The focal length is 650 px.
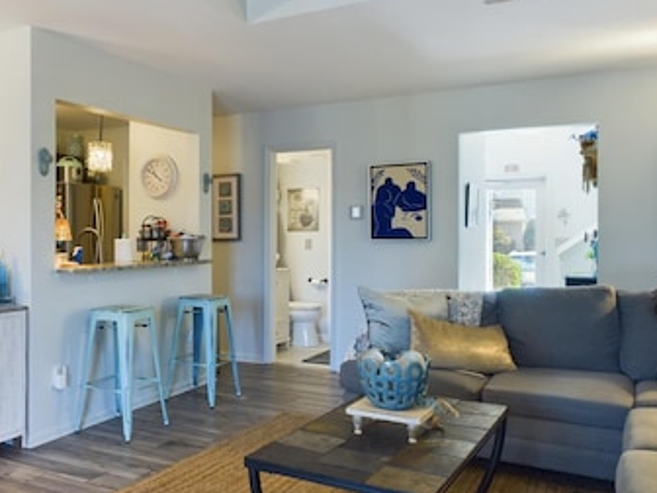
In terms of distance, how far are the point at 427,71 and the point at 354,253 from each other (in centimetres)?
172

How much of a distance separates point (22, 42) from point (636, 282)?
14.7 ft

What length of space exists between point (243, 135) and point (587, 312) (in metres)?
3.54

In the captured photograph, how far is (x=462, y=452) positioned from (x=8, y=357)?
238 centimetres

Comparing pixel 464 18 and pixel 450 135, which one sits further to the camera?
pixel 450 135

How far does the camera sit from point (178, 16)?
343 cm

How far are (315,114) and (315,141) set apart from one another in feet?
0.83

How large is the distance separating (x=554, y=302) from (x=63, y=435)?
2913 mm

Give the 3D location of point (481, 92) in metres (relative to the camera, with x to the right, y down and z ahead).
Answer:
(1.18, -1.23, 5.53)

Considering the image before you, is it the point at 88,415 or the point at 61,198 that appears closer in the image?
the point at 88,415

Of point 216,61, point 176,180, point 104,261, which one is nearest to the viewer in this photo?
point 216,61

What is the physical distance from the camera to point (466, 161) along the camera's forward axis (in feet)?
19.3

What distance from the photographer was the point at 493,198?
8086mm

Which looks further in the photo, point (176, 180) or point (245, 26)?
point (176, 180)

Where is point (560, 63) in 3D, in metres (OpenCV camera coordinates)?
(1.55, -1.27, 4.89)

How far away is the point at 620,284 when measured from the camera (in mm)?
5224

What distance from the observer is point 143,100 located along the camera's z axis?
173 inches

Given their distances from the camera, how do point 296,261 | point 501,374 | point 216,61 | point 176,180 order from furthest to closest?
point 296,261 → point 176,180 → point 216,61 → point 501,374

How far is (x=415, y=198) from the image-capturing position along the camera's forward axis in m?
5.70

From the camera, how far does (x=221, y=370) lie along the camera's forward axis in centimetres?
572

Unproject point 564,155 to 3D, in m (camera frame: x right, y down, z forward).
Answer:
(2.53, -1.01, 7.82)

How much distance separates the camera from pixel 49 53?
11.7 feet

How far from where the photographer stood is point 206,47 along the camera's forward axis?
13.3 feet
